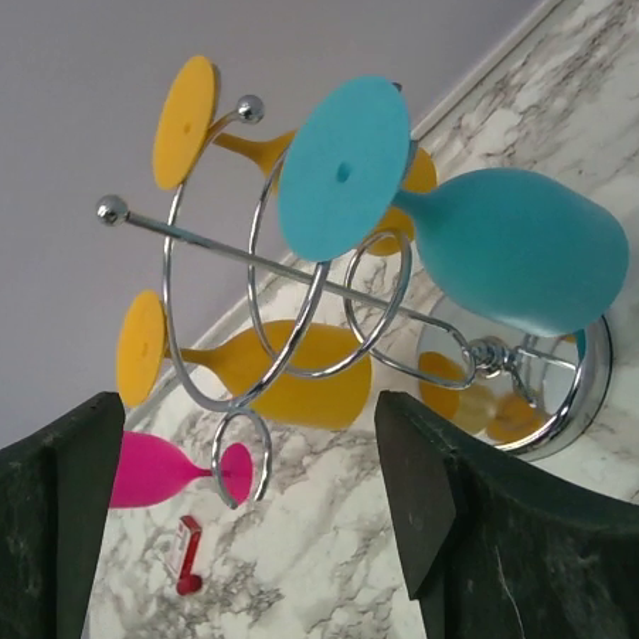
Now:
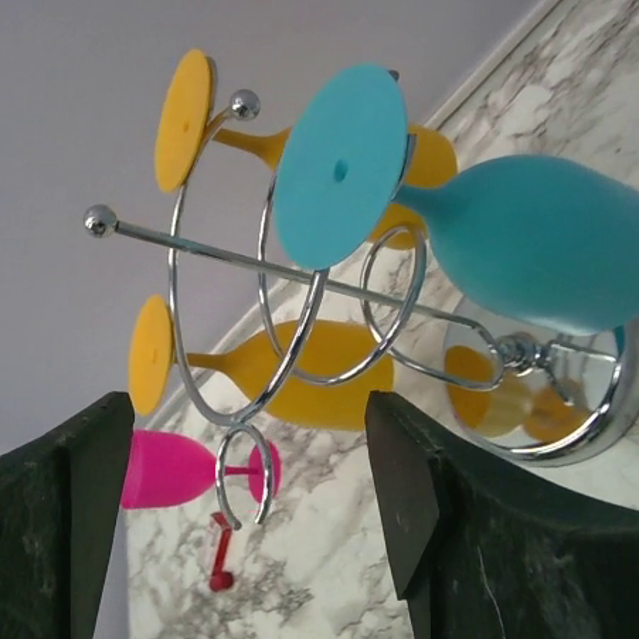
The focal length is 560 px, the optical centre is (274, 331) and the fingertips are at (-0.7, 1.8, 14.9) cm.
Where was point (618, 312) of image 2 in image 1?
[582, 315]
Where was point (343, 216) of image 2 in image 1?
[344, 215]
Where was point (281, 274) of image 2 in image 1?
[273, 269]
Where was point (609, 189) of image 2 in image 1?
[579, 203]
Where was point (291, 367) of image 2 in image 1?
[288, 359]
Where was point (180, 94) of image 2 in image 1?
[181, 97]
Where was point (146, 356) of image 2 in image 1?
[136, 351]
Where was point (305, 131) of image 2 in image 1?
[310, 134]
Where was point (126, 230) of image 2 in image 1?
[136, 220]
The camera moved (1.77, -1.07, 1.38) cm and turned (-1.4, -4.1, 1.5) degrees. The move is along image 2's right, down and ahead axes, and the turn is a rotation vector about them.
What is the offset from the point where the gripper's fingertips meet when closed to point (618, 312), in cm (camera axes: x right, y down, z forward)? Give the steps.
Same point in image 1: (582, 315)
Lens distortion: small
Without the rotation = (582, 315) rotated by (1.4, 4.1, -1.5) degrees = (636, 291)
Disparity in y = 291 - 312 = -21 px
Pixels from centre = 291 - 331 = -40 px
Depth = (focal length * move down - pixels from centre * move ahead) / disparity = (560 * (-1.07) - (-40) * 1.38) / (-21) = (-599.2 - (-55.2)) / (-21) = -544 / (-21) = 25.9 cm
Right of the camera ≈ 16.1 cm
Down from the camera ≈ -0.9 cm
Offset = (right, down, depth) - fingertips = (16.1, -0.9, 25.9) - (-0.7, 1.8, 14.9) = (16.8, -2.7, 11.0) cm
Would the fingertips close on that exact spot? no
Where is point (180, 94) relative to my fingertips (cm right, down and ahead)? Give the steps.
Same point in image 1: (181, 97)
Lens distortion: small
Without the rotation = (181, 97) rotated by (1.4, 4.1, -1.5) degrees = (215, 85)
Disparity in x = 215 - 180 = 35 px
Pixels from centre = 215 - 274 = -59 px
Depth = (focal length * move right - pixels from centre * move ahead) / disparity = (560 * 1.77 - (-59) * 1.38) / 35 = (991.2 - (-81.42)) / 35 = 1072.62 / 35 = 30.6 cm
Right of the camera ≈ -5.2 cm
Down from the camera ≈ -13.1 cm
Offset = (right, down, depth) - fingertips = (-5.2, -13.1, 30.6) - (-0.7, 1.8, 14.9) = (-4.5, -14.9, 15.7) cm
Would the fingertips close on that exact spot? no
